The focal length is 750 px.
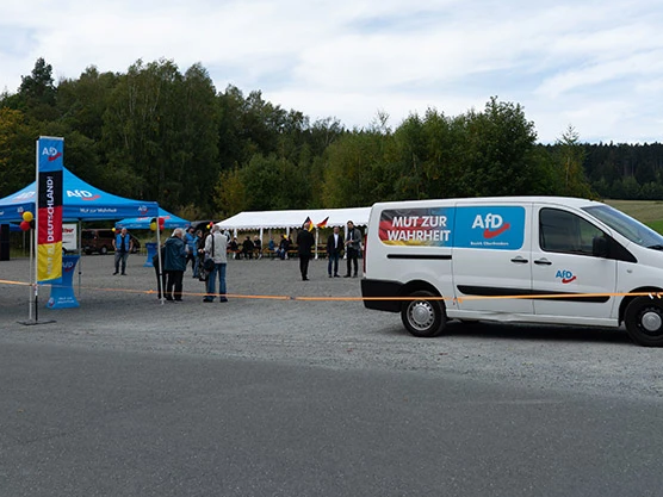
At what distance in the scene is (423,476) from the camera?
4.57 metres

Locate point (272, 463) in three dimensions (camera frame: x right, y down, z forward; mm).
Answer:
(-378, 1369, 4827)

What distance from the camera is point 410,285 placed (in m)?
11.5

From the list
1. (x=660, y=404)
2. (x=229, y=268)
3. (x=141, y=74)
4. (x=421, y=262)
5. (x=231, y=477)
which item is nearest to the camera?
(x=231, y=477)

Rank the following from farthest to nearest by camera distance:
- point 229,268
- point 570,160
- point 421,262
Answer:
point 570,160 → point 229,268 → point 421,262

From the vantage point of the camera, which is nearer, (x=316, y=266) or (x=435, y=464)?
(x=435, y=464)

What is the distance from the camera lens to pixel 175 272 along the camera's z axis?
17.7 m

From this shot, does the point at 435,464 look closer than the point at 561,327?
Yes

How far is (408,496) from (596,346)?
658 centimetres

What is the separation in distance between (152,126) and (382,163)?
21499 millimetres

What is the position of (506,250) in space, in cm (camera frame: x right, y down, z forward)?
(247, 3, 1073)

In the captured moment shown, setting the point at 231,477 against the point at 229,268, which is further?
the point at 229,268

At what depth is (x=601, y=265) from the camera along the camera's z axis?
10.1m

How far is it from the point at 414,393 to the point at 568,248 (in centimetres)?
440

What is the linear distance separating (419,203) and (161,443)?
23.1ft

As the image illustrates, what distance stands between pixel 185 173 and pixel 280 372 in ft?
203

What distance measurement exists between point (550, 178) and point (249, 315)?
42.2m

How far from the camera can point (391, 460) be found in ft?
16.0

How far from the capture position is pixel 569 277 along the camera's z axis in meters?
10.3

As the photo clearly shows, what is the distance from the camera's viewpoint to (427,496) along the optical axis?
424 cm

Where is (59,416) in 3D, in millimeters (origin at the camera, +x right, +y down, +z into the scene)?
(-2213, 1364, 6068)

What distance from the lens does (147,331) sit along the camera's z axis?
12.5m

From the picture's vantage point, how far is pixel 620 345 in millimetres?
10098
